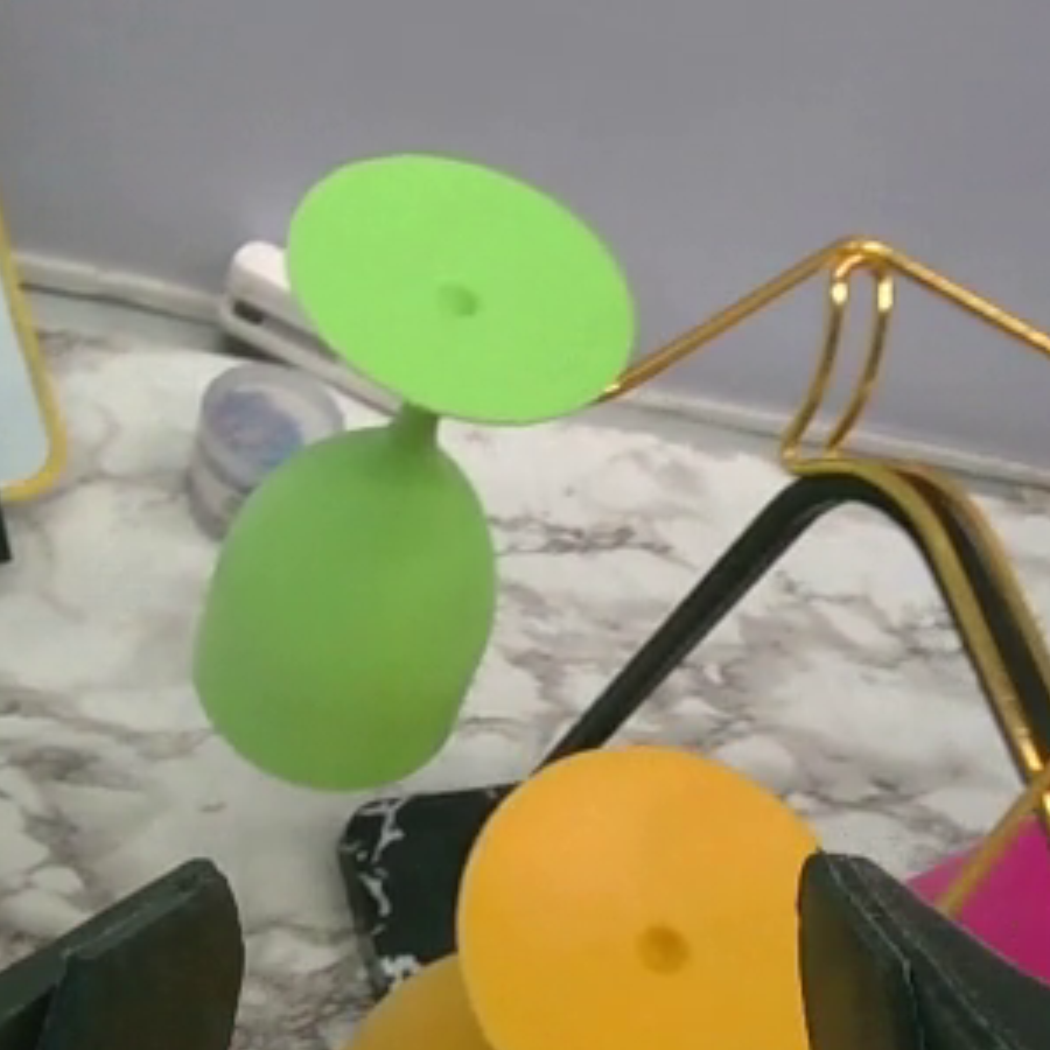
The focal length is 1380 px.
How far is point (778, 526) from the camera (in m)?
0.385
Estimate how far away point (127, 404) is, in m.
0.599
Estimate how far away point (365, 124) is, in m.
0.589
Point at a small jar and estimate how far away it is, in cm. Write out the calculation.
Location: (264, 414)
Edges: (189, 482), (310, 375)
Size in pixels = sqrt((310 - 189)**2 + (482 - 375)**2) = 162 px
True size ~ 6.8 cm
Depth = focal length * true size / size in pixels = 1380 * 6.8 / 162 = 57.9 cm
